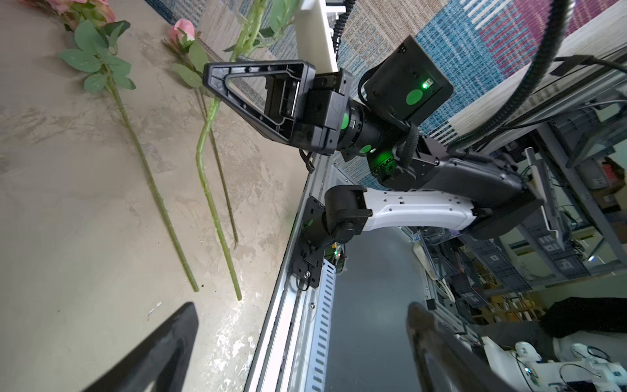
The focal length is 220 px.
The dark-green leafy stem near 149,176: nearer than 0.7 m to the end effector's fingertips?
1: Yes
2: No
1: Yes
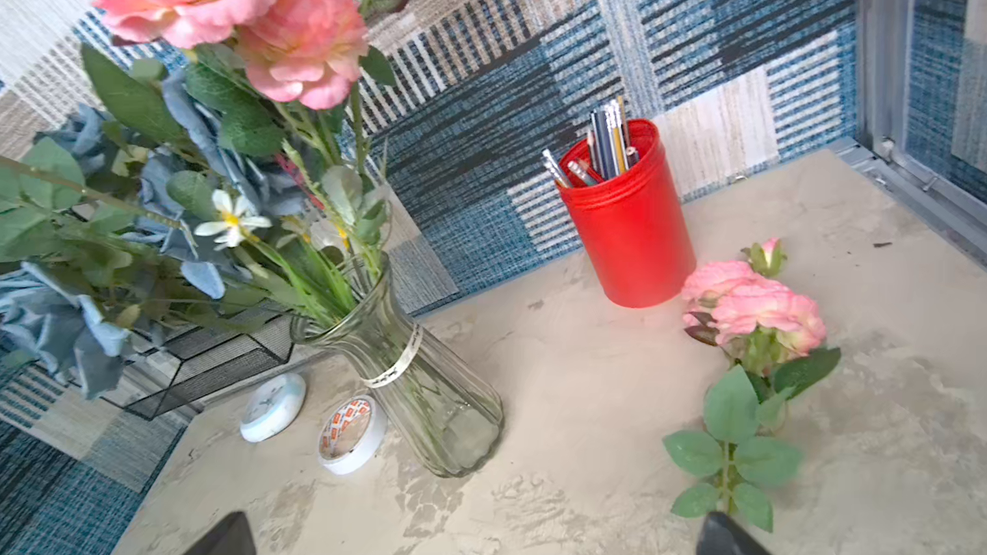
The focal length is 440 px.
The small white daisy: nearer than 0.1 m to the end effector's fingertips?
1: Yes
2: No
2: No
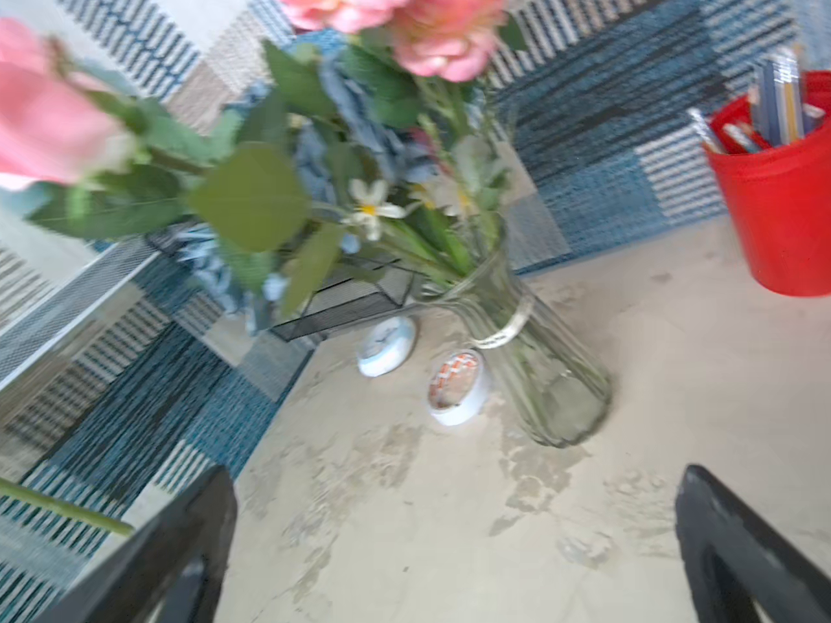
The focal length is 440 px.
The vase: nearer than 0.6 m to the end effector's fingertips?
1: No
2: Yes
2: Yes
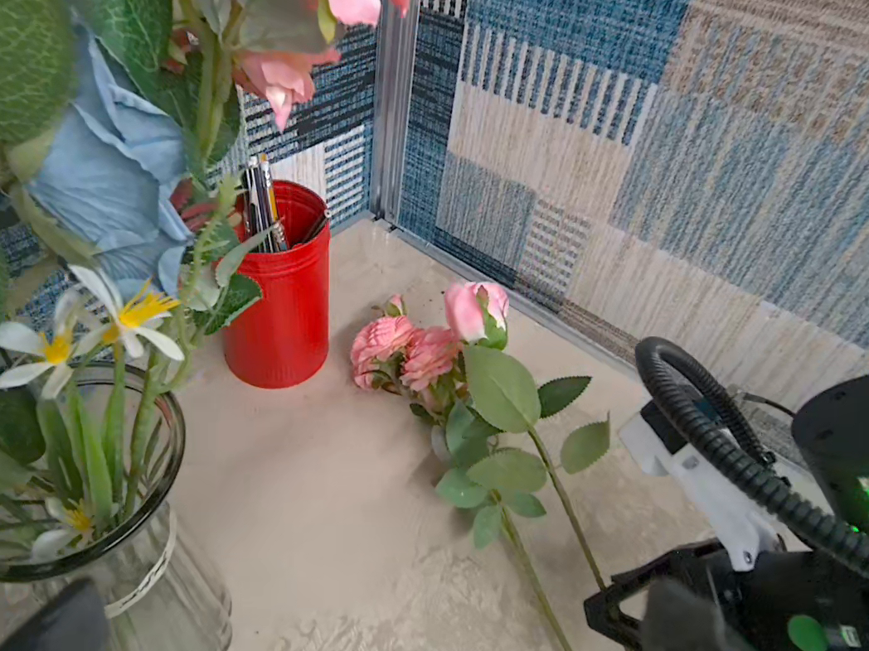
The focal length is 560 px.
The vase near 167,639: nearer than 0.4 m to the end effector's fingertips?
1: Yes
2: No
1: Yes
